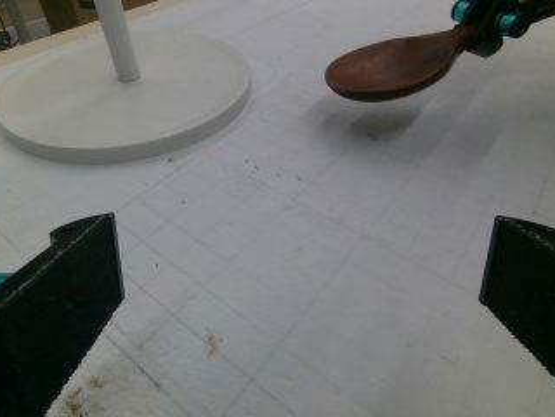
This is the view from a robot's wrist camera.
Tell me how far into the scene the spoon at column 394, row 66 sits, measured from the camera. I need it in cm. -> Somewhere near 27.4 cm.
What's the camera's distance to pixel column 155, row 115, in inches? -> Its depth is about 10.8 in.
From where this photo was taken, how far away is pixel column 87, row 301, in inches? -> 3.0 in.
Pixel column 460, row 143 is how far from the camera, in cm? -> It's about 27.8 cm away.
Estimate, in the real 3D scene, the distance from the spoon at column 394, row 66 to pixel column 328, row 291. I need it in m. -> They're about 0.178 m apart.
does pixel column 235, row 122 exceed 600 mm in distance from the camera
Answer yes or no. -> No.
